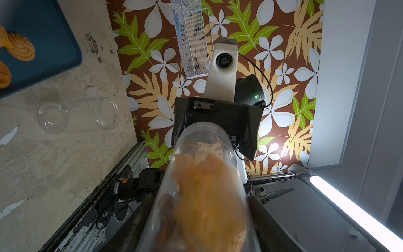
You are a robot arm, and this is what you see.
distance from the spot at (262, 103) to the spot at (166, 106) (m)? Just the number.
0.529
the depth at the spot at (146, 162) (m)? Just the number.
0.764
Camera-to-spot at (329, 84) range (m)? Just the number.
0.732
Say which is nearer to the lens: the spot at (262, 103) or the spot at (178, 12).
spot at (262, 103)
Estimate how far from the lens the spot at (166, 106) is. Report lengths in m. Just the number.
0.720
